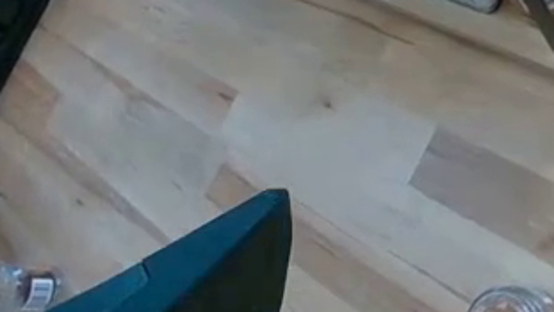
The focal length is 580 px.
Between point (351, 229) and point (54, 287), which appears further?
point (54, 287)

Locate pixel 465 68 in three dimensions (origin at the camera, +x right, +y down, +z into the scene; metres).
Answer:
(0.124, -0.057, 0.364)

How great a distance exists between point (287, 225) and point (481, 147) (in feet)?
0.888

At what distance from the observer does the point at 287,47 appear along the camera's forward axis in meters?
0.470

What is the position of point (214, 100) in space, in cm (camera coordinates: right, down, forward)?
(-5.0, -4.7, 50.8)

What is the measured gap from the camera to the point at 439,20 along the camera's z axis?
13.30 inches

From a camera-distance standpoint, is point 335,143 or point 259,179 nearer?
point 335,143

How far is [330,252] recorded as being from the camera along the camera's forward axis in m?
0.402

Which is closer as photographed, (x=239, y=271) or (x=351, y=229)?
(x=239, y=271)

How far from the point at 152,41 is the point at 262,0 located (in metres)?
0.134

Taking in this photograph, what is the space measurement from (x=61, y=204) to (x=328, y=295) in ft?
1.049

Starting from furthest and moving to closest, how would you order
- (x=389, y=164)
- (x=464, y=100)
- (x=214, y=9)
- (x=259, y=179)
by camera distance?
(x=214, y=9) → (x=259, y=179) → (x=389, y=164) → (x=464, y=100)

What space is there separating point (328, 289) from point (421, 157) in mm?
109

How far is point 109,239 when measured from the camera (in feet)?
1.805

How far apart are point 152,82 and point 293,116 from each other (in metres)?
0.175

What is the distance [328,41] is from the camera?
1.457 feet

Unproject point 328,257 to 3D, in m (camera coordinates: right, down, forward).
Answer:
(0.037, 0.069, 0.401)

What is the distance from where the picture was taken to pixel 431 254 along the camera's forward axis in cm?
35.3

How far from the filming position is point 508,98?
1.117 ft

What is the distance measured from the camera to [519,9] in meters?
0.293

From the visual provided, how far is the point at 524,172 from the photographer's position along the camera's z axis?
32.5cm

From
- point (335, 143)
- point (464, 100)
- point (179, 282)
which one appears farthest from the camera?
point (335, 143)

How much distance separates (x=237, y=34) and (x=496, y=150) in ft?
0.851
